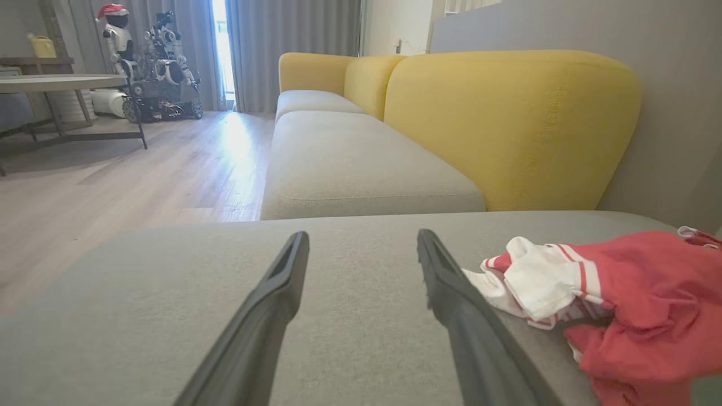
For my depth test, please say which of pixel column 198, row 135 and pixel column 101, row 39 is the farther object.
Answer:
pixel column 101, row 39
How far is pixel column 114, row 105 from where the picture was taken in cm?
Answer:
254
How far are pixel column 240, row 133 and pixel column 114, row 105 from each other in cm?
Answer:
136
Which has the larger depth value, pixel column 240, row 133 or pixel column 235, row 18?
Answer:
pixel column 235, row 18
